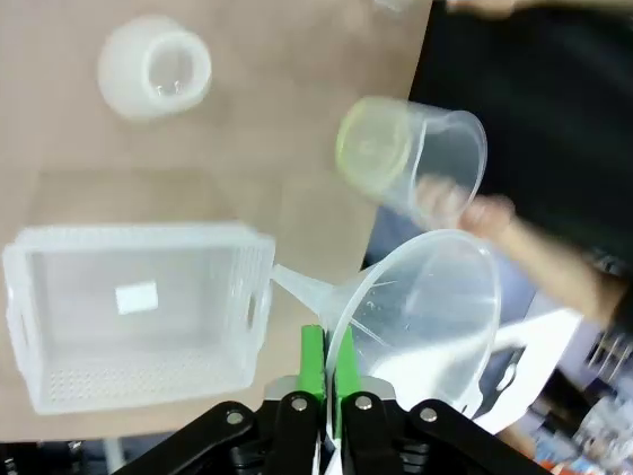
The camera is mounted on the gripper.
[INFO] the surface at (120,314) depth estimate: 46.0 centimetres.
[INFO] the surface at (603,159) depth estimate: 38.1 centimetres.
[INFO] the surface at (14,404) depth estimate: 41.4 centimetres.
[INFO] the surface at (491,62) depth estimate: 47.1 centimetres.
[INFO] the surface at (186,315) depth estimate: 51.0 centimetres.
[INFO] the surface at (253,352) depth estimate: 50.6 centimetres.
